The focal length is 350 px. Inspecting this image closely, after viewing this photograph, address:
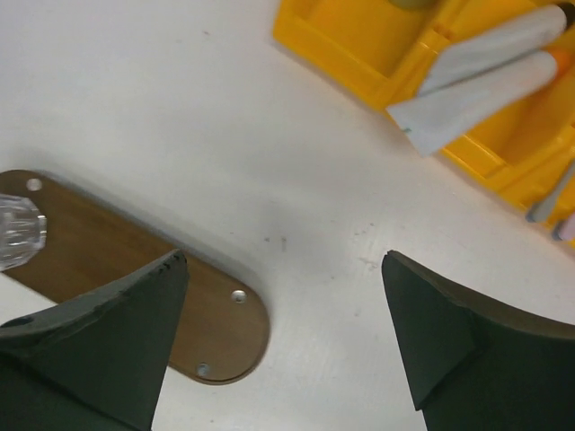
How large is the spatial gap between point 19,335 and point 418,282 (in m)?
0.102

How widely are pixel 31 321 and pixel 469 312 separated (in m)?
0.100

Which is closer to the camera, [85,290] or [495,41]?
[495,41]

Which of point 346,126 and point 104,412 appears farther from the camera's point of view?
point 346,126

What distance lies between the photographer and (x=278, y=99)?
0.333 m

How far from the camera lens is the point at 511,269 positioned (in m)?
0.327

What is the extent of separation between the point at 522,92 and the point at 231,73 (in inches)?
10.01

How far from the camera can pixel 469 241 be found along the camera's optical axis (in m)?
0.329

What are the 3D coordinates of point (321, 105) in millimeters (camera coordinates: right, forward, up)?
(31, 332, 107)

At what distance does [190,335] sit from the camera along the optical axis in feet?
1.042

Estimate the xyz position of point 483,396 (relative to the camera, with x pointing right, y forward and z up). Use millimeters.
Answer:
(42, 75, -38)

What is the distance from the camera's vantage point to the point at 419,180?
0.329 meters

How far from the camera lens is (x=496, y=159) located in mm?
283

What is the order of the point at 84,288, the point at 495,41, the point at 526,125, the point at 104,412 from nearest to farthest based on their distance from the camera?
1. the point at 104,412
2. the point at 495,41
3. the point at 526,125
4. the point at 84,288

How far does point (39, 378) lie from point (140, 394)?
1.87 inches

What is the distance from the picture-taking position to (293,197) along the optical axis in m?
0.335

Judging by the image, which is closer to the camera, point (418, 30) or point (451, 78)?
point (451, 78)

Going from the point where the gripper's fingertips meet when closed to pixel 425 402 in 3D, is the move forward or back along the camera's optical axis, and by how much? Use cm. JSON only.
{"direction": "back", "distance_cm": 4.3}

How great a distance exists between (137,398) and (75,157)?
12.50 inches

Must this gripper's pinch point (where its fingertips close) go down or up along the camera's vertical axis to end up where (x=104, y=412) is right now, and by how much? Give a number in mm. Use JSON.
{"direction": "down", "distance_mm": 29}

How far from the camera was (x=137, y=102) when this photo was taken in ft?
1.116

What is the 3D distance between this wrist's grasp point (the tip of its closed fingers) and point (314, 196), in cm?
19.1

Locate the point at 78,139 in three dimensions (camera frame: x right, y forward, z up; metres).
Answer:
(-0.209, 0.344, 0.078)

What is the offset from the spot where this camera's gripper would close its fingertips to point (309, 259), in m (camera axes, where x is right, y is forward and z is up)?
(0.021, 0.187, -0.023)

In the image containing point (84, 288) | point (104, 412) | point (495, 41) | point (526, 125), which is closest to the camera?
point (104, 412)

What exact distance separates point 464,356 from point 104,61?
0.389m

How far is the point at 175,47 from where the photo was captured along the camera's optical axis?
1.105 ft
